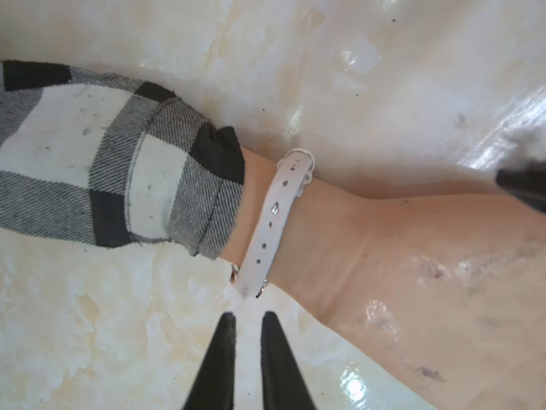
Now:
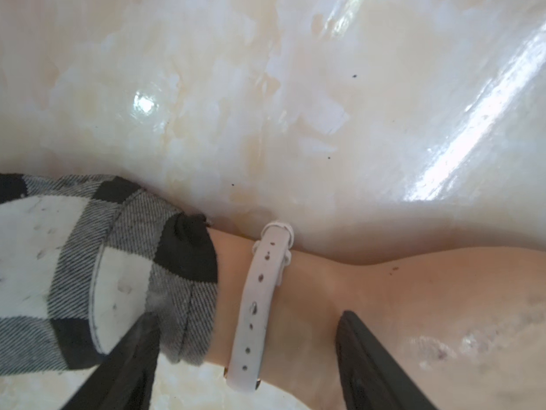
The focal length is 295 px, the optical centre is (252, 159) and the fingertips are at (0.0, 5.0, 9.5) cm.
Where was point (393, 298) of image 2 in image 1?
[402, 223]
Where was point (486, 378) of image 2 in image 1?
[473, 301]
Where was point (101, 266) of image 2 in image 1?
[141, 149]
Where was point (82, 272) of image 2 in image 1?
[123, 152]
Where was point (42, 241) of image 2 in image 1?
[87, 121]
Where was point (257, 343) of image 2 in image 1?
[274, 240]
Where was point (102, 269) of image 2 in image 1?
[141, 152]
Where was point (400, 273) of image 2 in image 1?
[410, 205]
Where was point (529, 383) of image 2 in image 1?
[509, 313]
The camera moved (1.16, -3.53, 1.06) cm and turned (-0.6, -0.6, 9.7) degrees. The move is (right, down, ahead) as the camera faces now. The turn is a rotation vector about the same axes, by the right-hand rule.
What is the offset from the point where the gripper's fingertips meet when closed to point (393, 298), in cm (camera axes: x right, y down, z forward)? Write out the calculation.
Same point in image 1: (402, 223)
Lens distortion: small
Corrected for the turn = (402, 223) rotated by (0.6, 0.6, -9.7) degrees = (414, 194)
Parallax in y = 194 − 298 = -104 px
Pixels from centre = 194 − 159 = 35 px
Depth = (focal length × move down − pixels from centre × move ahead) / parallax = (295 × (-3.53) − 35 × 1.06) / (-104) = (-1041.35 − 37.1) / (-104) = -1078.45 / (-104) = 10.4 cm
Right of the camera ≈ 5.0 cm
Down from the camera ≈ 4.6 cm
Offset = (right, down, depth) − fingertips = (5.0, 4.6, 10.4) − (0.0, 5.0, 9.5) = (5.0, -0.4, 0.9) cm
Between the fingers? maybe
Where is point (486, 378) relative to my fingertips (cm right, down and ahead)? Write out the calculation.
Same point in image 1: (473, 301)
Lens distortion: small
Corrected for the turn = (473, 301) rotated by (0.6, 0.6, -9.7) degrees = (498, 259)
Parallax in y = 259 − 378 = -119 px
Pixels from centre = 259 − 159 = 100 px
Depth = (focal length × move down − pixels from centre × move ahead) / parallax = (295 × (-3.53) − 100 × 1.06) / (-119) = (-1041.35 − 106) / (-119) = -1147.35 / (-119) = 9.6 cm
Right of the camera ≈ 7.7 cm
Down from the camera ≈ 6.7 cm
Offset = (right, down, depth) − fingertips = (7.7, 6.7, 9.6) − (0.0, 5.0, 9.5) = (7.7, 1.7, 0.1) cm
Between the fingers? no
